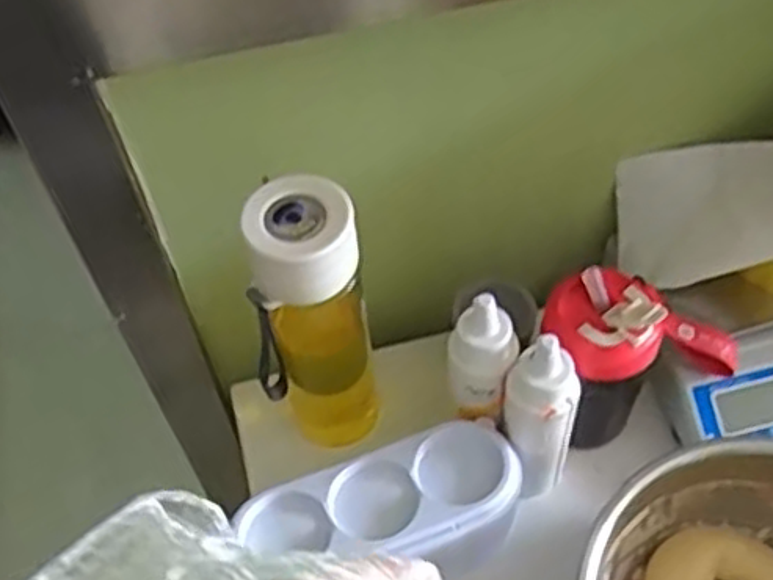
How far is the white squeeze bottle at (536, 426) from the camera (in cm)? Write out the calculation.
Endpoints: (549, 334), (530, 498)
True size ≈ 12.1 cm
Size in pixels = √((549 - 530)² + (498 - 334)²) = 165 px
Focal length ≈ 930 px
Depth = focal length × true size / size in pixels = 930 × 12.1 / 165 = 68.2 cm
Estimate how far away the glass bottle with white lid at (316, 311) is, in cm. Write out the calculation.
Endpoints: (294, 174), (327, 448)
True size ≈ 20.7 cm
Size in pixels = √((327 - 294)² + (448 - 174)²) = 276 px
Depth = focal length × true size / size in pixels = 930 × 20.7 / 276 = 69.8 cm
